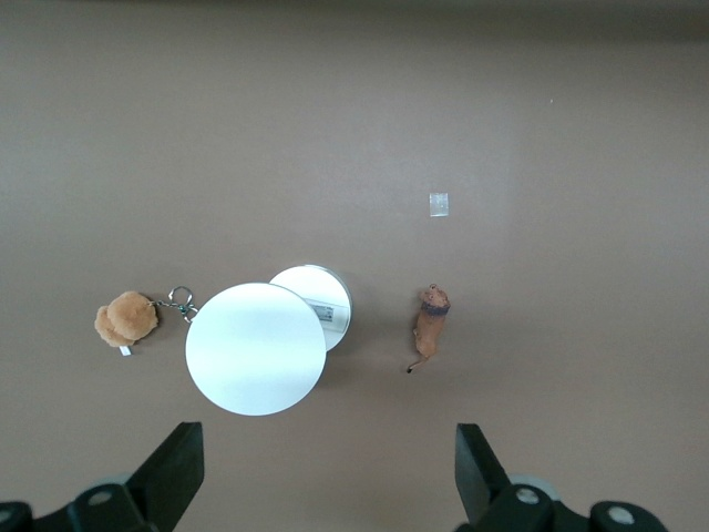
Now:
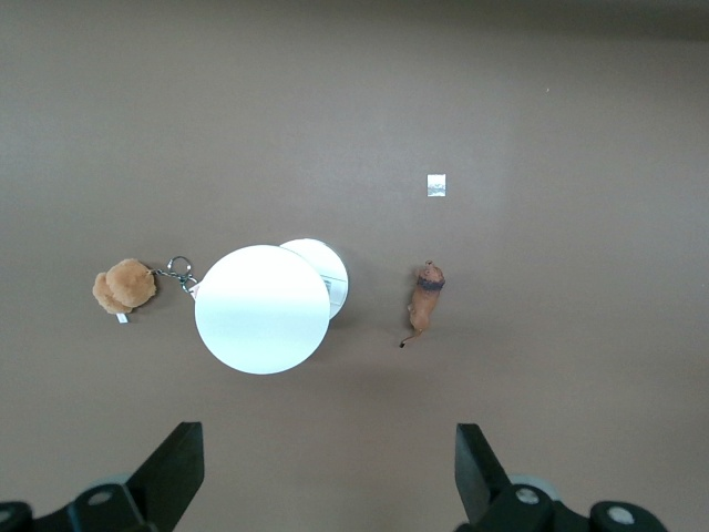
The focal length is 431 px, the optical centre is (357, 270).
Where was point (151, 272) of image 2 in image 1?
[152, 303]
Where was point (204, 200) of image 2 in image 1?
[202, 228]
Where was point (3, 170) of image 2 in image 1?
[5, 206]
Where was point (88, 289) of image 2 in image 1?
[90, 323]
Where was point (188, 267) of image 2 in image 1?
[190, 297]
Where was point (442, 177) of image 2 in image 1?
[444, 197]
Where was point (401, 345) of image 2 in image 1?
[408, 370]
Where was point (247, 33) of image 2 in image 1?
[240, 59]
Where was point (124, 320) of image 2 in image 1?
[127, 353]
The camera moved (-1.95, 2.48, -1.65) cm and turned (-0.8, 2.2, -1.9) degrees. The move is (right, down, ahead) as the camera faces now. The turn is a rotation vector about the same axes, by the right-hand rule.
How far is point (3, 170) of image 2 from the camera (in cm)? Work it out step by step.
Match in image 1: (5, 206)
Lens distortion: small
Corrected for the turn = (5, 206) rotated by (0.8, -2.2, 1.9) degrees = (-22, 185)
Disparity in x = -22 - 3 = -25 px
Pixels from centre = -22 - 357 = -379 px
Depth = (focal length * move right - pixels from centre * move ahead) / disparity = (431 * (-1.95) - (-379) * (-1.65)) / (-25) = (-840.45 - 625.35) / (-25) = -1465.8 / (-25) = 58.6 cm
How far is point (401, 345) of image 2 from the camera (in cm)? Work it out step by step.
Match in image 1: (408, 370)
Lens distortion: small
Corrected for the turn = (408, 370) rotated by (0.8, -2.2, 1.9) degrees = (388, 365)
Disparity in y = 365 - 345 = 20 px
Pixels from centre = 365 - 270 = 95 px
Depth = (focal length * move down - pixels from centre * move ahead) / disparity = (431 * 2.48 - 95 * (-1.65)) / 20 = (1068.88 - (-156.75)) / 20 = 1225.63 / 20 = 61.3 cm
